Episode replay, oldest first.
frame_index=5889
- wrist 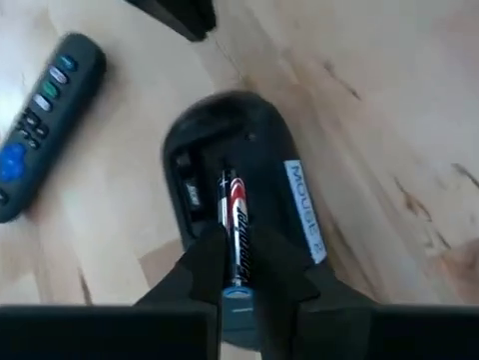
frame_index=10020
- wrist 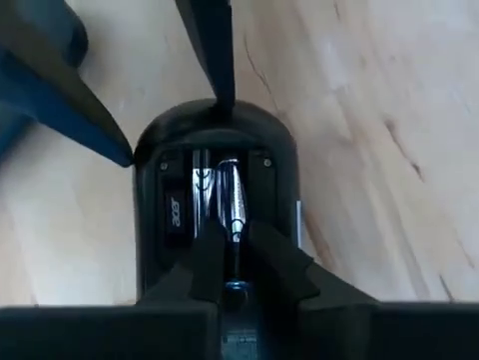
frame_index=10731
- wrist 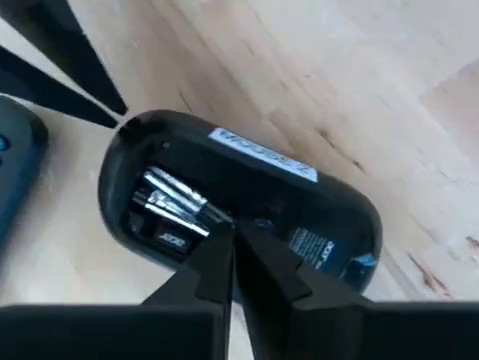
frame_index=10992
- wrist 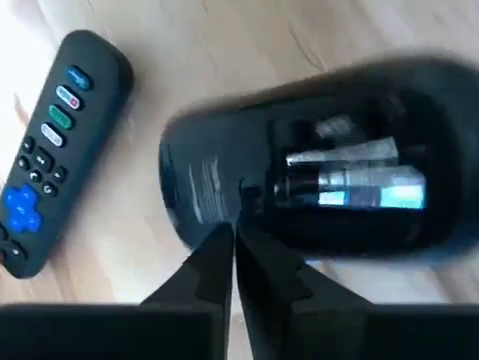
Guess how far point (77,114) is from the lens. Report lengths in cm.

about 14.0 centimeters

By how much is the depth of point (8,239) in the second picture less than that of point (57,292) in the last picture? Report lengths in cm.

2.7 centimeters

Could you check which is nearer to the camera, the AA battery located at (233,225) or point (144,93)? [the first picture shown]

the AA battery located at (233,225)

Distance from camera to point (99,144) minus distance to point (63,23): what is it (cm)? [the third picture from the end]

about -3.0 centimeters

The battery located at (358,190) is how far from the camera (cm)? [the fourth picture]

about 9.7 centimeters

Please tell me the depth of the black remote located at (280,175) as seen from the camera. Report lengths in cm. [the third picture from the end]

about 10.7 centimeters

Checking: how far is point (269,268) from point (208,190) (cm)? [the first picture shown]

about 6.6 centimeters

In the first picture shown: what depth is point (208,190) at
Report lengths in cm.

about 13.4 centimeters

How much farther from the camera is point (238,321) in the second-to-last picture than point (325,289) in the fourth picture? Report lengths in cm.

8.5 centimeters

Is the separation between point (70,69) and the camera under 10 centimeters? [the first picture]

no

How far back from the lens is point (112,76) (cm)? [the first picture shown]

about 19.7 centimeters

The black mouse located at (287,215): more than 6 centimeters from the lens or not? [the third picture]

yes

